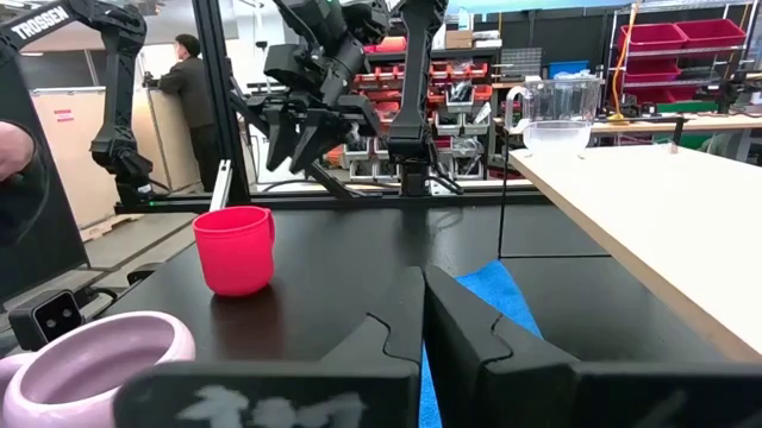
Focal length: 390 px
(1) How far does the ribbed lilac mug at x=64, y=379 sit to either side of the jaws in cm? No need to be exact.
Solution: 19 cm left.
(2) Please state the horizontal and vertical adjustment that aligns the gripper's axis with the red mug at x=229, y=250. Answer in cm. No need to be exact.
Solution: 18 cm left; 13 cm down.
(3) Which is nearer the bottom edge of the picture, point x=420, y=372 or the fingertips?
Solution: Point x=420, y=372.
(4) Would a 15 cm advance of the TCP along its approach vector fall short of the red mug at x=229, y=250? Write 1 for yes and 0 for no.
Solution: 1
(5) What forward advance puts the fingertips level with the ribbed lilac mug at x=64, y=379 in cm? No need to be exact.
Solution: 8 cm.
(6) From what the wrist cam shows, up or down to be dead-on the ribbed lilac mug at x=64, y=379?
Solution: Down.
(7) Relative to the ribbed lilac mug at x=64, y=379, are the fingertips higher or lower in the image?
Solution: Higher.
